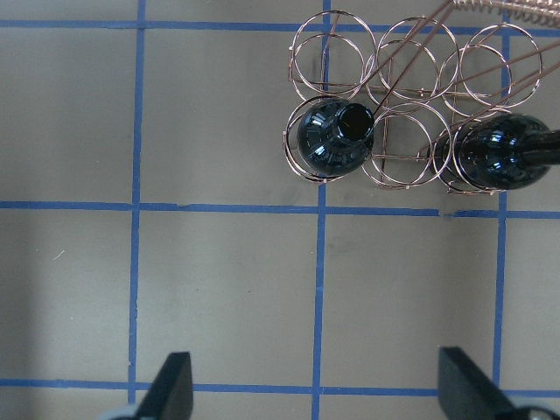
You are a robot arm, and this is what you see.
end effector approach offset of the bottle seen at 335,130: 0.13 meters.
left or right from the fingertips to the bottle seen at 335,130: Right.
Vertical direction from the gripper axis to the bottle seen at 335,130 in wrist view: Up.
